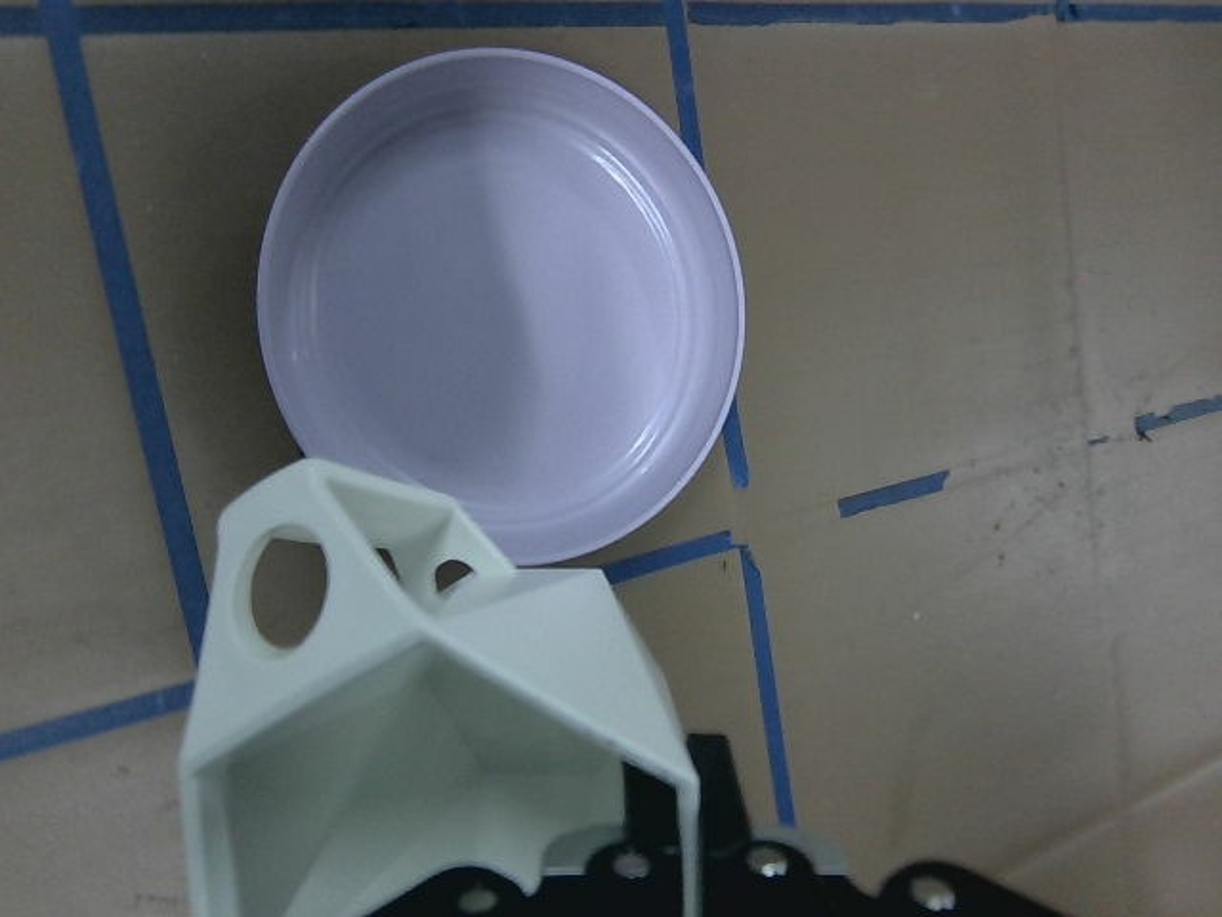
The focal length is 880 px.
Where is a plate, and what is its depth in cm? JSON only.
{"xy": [503, 277], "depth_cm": 34.7}
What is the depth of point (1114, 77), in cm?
43.0
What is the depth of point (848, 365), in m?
0.398
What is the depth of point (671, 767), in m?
0.142
